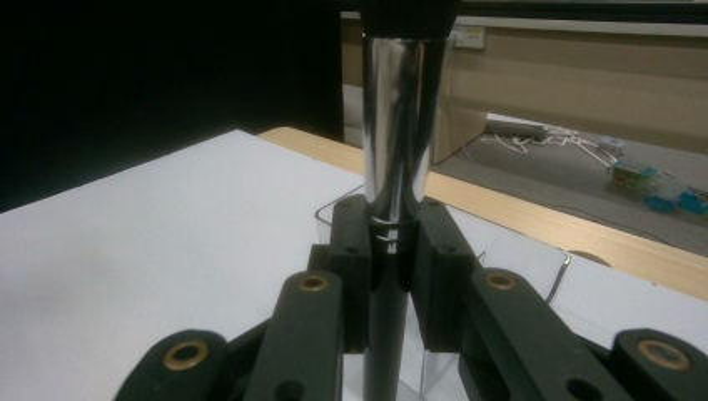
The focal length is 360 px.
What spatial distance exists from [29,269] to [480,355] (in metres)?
0.42

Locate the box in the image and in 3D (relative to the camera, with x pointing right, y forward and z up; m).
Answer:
[535,251], at (0.093, 0.186, -0.026)

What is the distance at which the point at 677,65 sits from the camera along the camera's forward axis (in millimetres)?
1060

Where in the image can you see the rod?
(398,126)

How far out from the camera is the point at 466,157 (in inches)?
72.58

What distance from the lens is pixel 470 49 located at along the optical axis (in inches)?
56.14

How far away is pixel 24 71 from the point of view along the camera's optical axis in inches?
23.93

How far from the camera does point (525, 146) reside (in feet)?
6.31

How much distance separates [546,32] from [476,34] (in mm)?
248

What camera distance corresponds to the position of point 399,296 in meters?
0.09

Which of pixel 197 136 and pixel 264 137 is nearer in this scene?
pixel 264 137

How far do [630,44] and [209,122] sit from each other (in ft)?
4.15

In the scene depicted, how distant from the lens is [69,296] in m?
0.30

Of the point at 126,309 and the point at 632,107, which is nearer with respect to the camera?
the point at 126,309

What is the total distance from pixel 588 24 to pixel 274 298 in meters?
1.30

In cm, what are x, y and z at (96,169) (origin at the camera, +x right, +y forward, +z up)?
(-51.9, 72.6, 6.2)

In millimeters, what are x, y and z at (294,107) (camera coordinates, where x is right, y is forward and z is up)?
(-193, 1191, 304)

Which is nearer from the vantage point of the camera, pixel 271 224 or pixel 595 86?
pixel 271 224

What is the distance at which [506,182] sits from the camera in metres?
1.63
